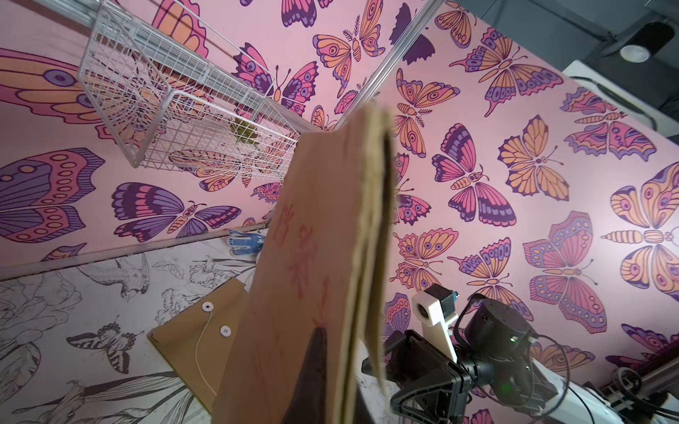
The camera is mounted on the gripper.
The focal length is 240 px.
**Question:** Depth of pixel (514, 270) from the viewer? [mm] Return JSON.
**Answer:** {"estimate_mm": 688}

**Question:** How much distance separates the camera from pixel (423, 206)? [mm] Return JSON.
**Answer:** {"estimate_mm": 777}

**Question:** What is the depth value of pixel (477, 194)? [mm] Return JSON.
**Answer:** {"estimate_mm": 716}

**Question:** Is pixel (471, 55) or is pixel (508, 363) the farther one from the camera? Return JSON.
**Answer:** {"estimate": "pixel (471, 55)"}

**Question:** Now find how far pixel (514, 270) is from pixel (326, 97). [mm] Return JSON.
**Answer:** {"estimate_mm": 721}

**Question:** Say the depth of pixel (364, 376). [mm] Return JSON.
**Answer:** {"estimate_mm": 627}

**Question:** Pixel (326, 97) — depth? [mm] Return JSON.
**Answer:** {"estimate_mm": 707}

